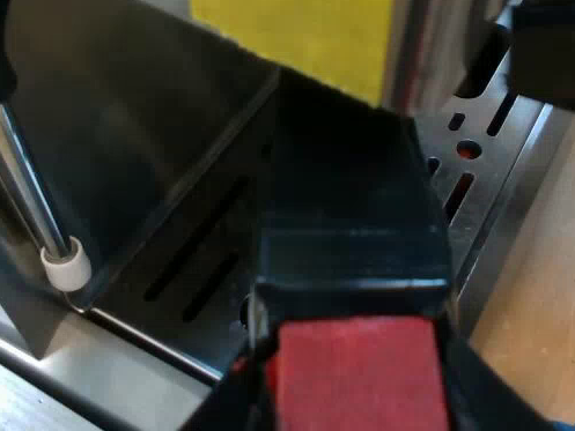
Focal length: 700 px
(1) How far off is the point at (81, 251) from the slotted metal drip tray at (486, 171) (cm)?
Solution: about 16.8 centimetres
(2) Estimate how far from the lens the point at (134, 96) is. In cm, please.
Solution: about 23.1 centimetres
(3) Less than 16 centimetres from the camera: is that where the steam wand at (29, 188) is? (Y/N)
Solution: N
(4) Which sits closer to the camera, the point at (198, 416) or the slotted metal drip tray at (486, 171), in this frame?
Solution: the point at (198, 416)
